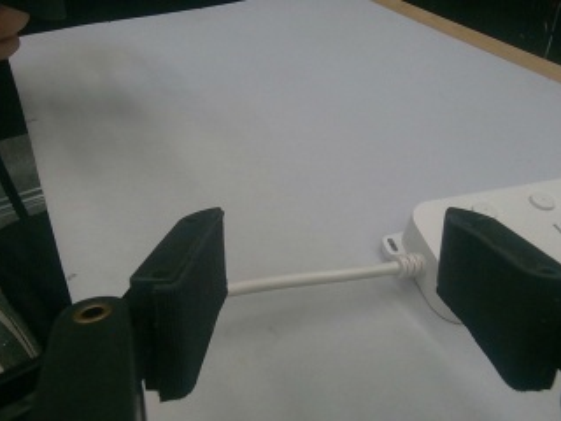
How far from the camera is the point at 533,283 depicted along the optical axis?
6.8cm

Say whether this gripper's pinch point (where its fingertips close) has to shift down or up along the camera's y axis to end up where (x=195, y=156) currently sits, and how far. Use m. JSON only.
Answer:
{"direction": "up", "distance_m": 0.049}

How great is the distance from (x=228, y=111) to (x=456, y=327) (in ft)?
0.845

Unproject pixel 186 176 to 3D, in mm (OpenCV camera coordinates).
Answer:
(-70, -26, 288)

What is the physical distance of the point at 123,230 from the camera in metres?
0.248

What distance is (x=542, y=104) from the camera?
0.374 metres

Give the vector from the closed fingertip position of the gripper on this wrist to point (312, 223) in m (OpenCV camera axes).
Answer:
(0.010, 0.002, 0.144)

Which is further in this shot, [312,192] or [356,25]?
[356,25]

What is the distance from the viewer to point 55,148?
306 millimetres

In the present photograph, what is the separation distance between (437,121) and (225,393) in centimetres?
29.5

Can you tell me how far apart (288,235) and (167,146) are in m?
0.135

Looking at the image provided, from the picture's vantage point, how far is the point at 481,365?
190mm

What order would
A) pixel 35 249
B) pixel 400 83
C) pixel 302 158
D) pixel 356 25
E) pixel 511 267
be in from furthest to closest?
pixel 356 25, pixel 400 83, pixel 35 249, pixel 302 158, pixel 511 267

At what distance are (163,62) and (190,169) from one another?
192 millimetres

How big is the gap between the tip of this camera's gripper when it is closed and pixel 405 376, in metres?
0.117

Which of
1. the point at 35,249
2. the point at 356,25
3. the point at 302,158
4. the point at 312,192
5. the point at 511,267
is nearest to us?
the point at 511,267

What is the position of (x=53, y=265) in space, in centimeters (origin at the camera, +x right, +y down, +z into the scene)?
(-18.4, 4.5, 31.2)

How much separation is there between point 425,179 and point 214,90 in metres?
0.219

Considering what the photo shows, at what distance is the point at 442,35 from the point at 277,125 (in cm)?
30.8

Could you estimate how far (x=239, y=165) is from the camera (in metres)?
0.298

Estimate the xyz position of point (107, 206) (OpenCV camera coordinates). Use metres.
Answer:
(-0.118, -0.003, 0.262)

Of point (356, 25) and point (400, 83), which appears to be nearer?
point (400, 83)

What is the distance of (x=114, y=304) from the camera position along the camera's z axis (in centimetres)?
6.8

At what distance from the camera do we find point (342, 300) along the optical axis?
21.5 cm

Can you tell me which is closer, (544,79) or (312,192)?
(312,192)

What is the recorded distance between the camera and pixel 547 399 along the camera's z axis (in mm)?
179

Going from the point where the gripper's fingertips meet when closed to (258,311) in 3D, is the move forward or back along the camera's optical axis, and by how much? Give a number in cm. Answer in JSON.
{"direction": "forward", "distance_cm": 9.7}
